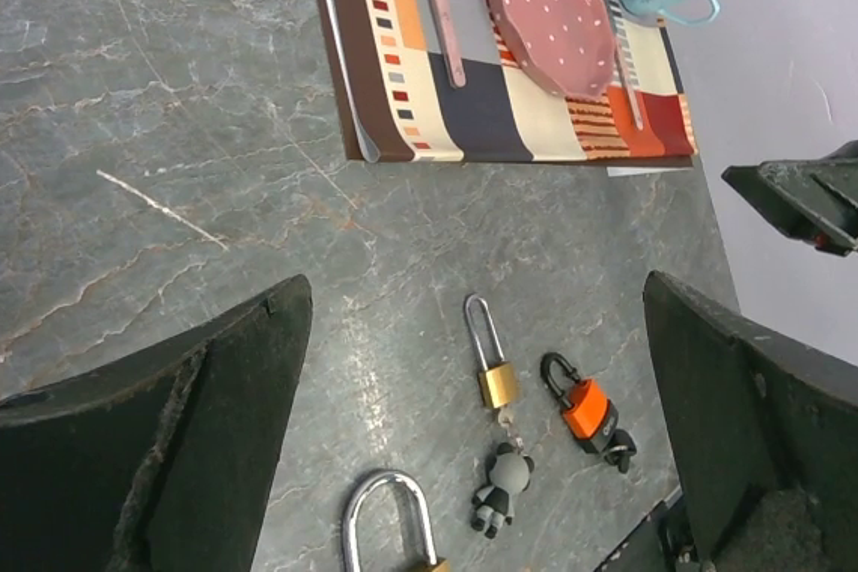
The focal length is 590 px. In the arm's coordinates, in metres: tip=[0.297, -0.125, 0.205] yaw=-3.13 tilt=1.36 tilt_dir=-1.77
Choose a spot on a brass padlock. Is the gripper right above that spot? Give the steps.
Brass padlock: at (498, 380)
Where the gripper would land: (184, 364)
Offset right in the picture ≈ 0.211 m
Offset up in the picture ≈ 0.011 m (measured parallel to the ground, though from here the point appears below the landing spot)
Picture right, in the arm's axes = (cos(yaw), sin(yaw)) = (cos(-3.13), sin(-3.13)) = (-1.000, -0.012)
Picture up, in the arm's axes = (-sin(yaw), cos(yaw)) = (0.012, -1.000)
Move = offset right × picture right + offset up × picture up = 0.211 × (-1.000, -0.012) + 0.011 × (0.012, -1.000) = (-0.211, -0.014) m
New position = tip + move = (0.297, -0.125) + (-0.211, -0.014) = (0.086, -0.139) m
Distance to move = √((-0.211)² + (-0.014)²) = 0.211 m
Lined up (within 0.02 m)? 0.211 ≥ 0.02, so no
